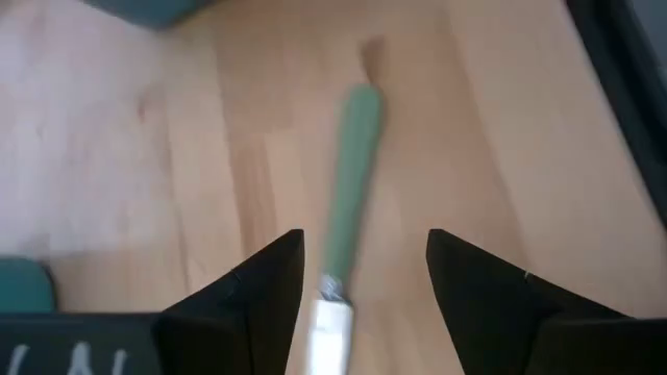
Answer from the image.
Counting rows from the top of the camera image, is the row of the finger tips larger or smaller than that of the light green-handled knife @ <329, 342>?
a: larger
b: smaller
b

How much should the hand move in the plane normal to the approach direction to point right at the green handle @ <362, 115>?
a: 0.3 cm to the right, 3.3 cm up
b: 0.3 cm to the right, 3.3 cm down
a

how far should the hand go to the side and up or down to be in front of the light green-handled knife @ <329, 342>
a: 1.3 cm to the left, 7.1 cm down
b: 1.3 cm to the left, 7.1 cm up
a

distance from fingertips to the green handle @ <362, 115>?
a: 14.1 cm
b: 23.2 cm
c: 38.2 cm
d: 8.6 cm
d

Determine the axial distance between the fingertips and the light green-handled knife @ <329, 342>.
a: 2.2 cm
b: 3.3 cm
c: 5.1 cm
b

